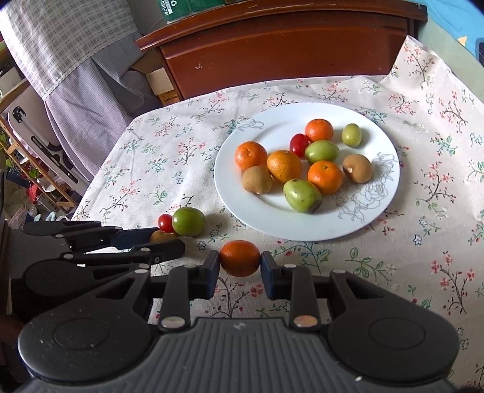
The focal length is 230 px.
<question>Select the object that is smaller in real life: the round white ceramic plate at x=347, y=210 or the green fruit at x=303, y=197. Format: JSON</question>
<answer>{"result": "green fruit"}</answer>
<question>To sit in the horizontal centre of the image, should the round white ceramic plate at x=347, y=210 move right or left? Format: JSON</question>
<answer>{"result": "left"}</answer>
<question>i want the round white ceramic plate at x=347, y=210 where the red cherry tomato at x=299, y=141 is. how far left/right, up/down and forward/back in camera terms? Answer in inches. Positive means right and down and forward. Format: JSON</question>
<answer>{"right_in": -1.1, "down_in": -2.9, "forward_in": 2.0}</answer>
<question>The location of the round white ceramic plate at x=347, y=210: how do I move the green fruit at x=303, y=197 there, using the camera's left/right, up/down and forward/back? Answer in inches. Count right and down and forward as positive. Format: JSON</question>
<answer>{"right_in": 1.6, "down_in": 0.5, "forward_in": -0.1}</answer>
